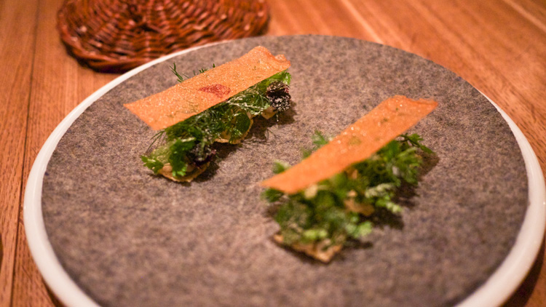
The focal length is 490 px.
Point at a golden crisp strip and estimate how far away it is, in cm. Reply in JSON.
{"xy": [354, 142], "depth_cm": 21.1}
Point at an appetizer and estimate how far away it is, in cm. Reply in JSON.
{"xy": [347, 179], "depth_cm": 20.6}
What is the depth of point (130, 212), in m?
0.21
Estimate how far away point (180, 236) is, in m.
0.20
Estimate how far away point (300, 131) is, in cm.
25.2
